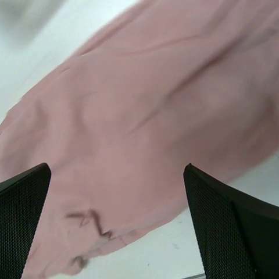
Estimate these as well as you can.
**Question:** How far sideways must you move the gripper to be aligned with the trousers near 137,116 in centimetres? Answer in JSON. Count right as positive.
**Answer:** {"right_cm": 1.9}

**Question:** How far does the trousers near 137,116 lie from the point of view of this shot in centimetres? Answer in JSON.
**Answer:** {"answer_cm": 25.3}

